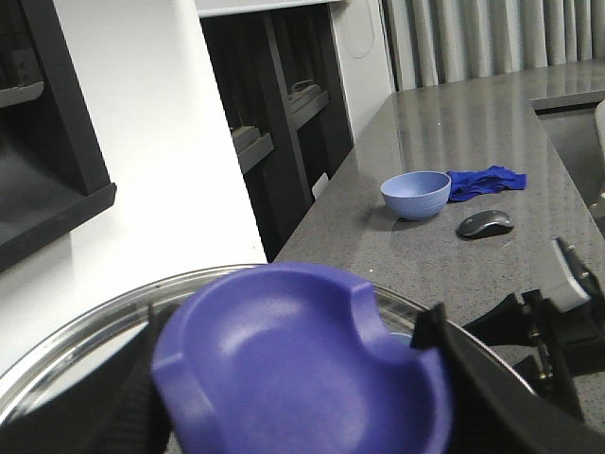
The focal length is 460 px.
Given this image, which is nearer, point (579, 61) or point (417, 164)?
point (417, 164)

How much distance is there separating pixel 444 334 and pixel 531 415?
2.4 cm

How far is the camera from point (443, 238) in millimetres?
909

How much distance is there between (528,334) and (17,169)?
0.497 metres

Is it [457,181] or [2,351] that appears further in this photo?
[457,181]

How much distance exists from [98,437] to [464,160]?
1360 millimetres

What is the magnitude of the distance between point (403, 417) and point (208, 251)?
690 mm

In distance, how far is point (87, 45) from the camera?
0.523 m

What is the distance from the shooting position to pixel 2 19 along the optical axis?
364mm

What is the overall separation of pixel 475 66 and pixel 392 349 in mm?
2778

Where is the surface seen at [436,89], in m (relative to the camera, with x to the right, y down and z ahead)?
(0.731, -0.651, 2.567)

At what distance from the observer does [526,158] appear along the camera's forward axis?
48.29 inches

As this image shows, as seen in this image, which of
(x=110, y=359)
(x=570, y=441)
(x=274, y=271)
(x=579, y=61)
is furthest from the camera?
(x=579, y=61)

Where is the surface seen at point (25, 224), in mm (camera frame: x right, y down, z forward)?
(-225, 13, 382)

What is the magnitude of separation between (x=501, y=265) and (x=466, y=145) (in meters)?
0.753

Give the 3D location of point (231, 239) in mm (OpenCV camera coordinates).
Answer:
(-128, 56, 830)

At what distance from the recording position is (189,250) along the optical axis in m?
0.702

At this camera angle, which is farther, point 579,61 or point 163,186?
point 579,61

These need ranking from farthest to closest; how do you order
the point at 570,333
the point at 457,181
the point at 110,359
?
1. the point at 457,181
2. the point at 570,333
3. the point at 110,359

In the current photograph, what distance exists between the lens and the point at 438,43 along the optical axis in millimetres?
2631

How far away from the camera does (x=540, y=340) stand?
444mm

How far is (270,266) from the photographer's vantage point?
0.106 metres

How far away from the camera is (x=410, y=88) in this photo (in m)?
2.747
